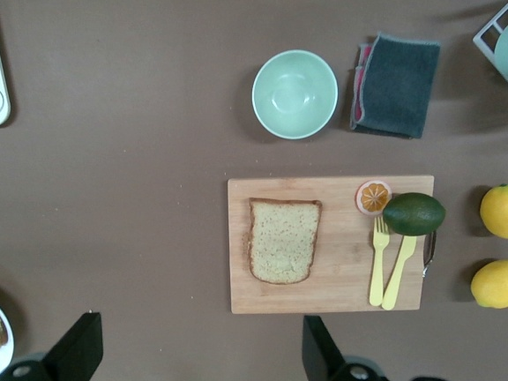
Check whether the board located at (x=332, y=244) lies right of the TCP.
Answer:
Yes
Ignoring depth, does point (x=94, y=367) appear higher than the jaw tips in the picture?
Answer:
No
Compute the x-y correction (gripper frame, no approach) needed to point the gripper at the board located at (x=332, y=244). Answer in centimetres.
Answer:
Right by 18.8 centimeters, down by 6.3 centimeters
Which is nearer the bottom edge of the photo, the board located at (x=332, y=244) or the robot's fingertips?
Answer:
The robot's fingertips
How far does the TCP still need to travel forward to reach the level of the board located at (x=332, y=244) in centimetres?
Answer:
About 39.9 centimeters
